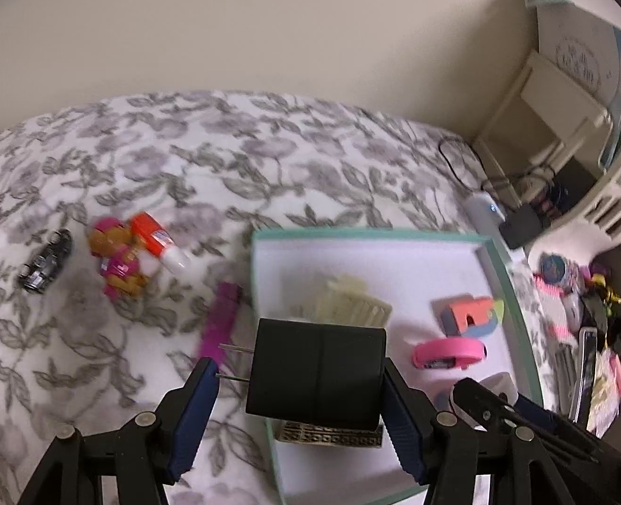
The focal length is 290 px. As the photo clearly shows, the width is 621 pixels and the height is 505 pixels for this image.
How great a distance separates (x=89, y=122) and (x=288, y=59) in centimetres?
33.4

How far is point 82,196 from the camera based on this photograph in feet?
0.82

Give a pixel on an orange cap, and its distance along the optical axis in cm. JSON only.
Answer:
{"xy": [158, 243], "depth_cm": 22.2}

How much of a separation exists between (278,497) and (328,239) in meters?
0.22

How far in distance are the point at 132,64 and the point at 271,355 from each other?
0.52 metres

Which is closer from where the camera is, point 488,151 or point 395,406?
point 395,406

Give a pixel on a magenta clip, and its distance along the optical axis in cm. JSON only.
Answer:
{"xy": [221, 327], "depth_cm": 20.9}

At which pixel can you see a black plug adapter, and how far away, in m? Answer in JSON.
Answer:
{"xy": [316, 373], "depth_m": 0.098}

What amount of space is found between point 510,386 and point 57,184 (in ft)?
1.61

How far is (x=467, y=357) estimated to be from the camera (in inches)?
7.87

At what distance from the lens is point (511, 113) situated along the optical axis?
46.6cm

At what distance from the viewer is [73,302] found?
19.2 cm

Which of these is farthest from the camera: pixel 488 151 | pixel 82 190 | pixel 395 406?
pixel 488 151

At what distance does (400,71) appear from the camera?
0.44 m

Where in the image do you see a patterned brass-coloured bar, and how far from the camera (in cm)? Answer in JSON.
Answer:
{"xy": [332, 435], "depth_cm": 17.4}

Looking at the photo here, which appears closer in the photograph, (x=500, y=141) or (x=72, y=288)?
(x=72, y=288)

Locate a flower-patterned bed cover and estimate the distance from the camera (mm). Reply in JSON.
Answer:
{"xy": [58, 163], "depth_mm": 270}

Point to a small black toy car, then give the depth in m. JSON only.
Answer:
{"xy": [44, 266], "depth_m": 0.177}

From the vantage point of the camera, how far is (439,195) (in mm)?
373

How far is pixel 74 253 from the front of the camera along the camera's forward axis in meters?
0.21

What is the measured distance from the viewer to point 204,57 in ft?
1.22

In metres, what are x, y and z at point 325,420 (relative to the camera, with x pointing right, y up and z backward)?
(0.006, -0.059, -0.090)

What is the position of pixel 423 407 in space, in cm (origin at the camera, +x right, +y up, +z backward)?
(3.6, -4.6, -7.5)
